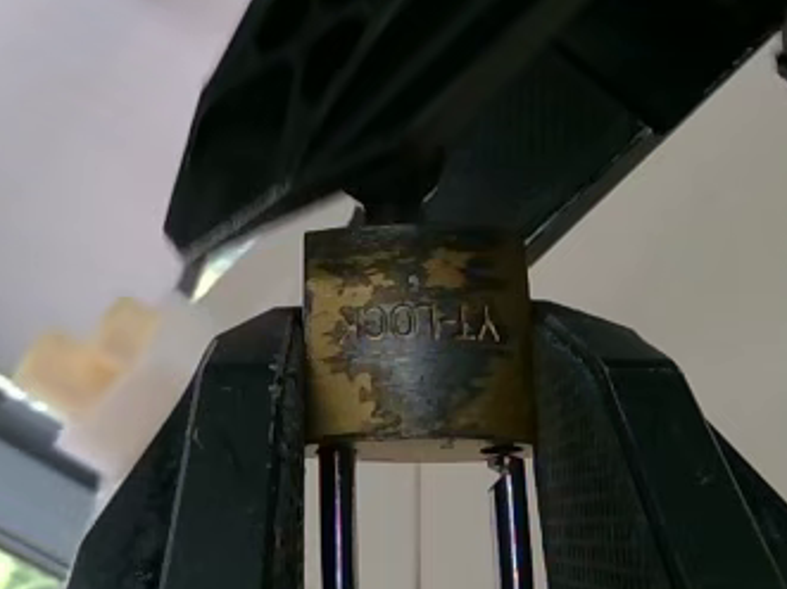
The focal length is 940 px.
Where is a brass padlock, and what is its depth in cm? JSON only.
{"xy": [414, 312], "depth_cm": 9.5}
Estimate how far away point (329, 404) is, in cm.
9.3
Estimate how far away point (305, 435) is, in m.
0.092
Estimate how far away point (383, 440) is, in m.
0.091
